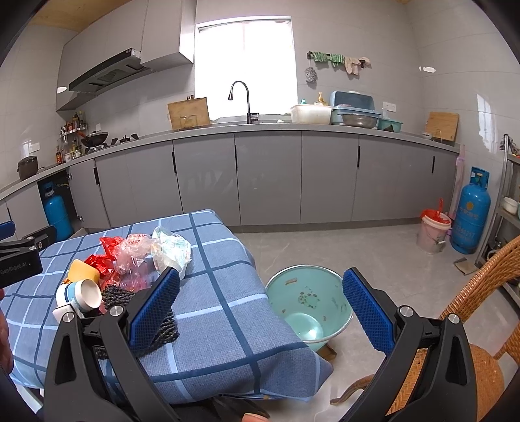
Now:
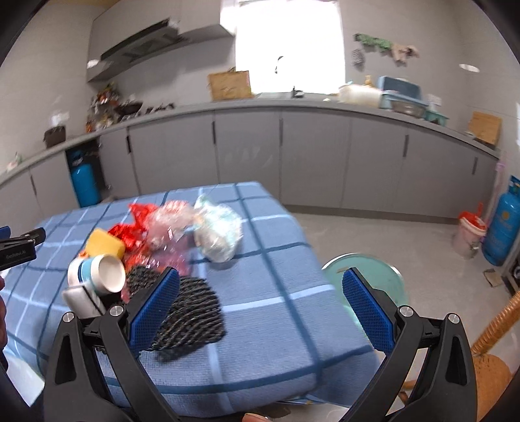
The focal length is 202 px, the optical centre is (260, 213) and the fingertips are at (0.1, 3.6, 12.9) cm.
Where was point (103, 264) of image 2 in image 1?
[84, 286]
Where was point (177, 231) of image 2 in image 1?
[138, 258]
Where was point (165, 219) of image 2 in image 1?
[128, 249]
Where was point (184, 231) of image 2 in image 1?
[144, 258]
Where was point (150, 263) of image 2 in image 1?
[121, 285]
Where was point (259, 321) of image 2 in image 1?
[203, 324]
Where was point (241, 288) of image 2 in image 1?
[190, 300]
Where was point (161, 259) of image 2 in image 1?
[128, 282]
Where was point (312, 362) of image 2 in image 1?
[246, 355]
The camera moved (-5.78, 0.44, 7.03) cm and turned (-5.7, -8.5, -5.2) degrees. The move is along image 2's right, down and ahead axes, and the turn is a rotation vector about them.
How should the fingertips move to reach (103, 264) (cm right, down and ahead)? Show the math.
Same point in image 1: (84, 286)
Lens distortion: too large to triangulate
Estimated depth ~ 20.0 cm
Right of the camera ~ -20.8 cm
Down from the camera ~ 6.8 cm
Offset = (right, down, depth) - fingertips = (-20.8, 6.8, 20.0) - (0.1, 3.6, 12.9) = (-20.9, 3.2, 7.1) cm
Would closing now pinch that exact spot? no
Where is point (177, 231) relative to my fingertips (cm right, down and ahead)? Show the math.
Same point in image 1: (138, 258)
Lens distortion: too large to triangulate
Estimated depth ~ 31.4 cm
Right of the camera ~ -13.9 cm
Down from the camera ~ 3.0 cm
Offset = (right, down, depth) - fingertips = (-13.9, 3.0, 31.4) - (0.1, 3.6, 12.9) = (-14.0, -0.6, 18.5) cm
Would closing now pinch that exact spot? no
